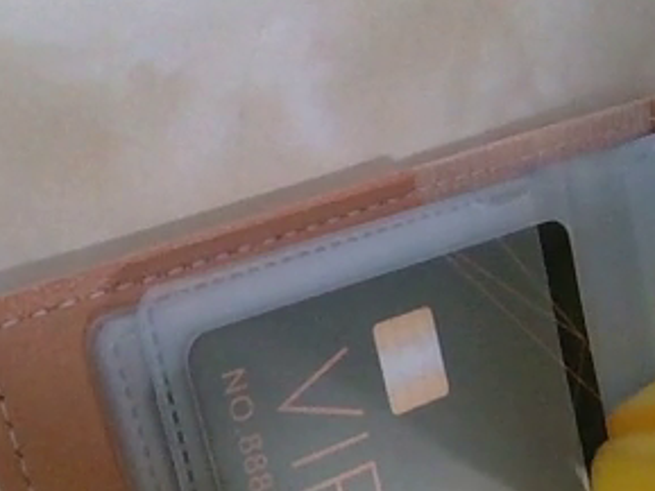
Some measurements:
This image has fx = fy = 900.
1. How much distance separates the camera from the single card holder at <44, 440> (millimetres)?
88 millimetres
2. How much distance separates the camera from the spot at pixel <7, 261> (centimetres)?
8.9 centimetres
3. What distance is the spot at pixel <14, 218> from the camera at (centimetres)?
8.9 centimetres
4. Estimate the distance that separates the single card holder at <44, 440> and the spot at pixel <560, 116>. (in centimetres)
8.4 centimetres
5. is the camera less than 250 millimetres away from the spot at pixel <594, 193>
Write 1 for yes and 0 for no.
1
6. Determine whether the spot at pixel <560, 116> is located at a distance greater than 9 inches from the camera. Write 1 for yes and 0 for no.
0
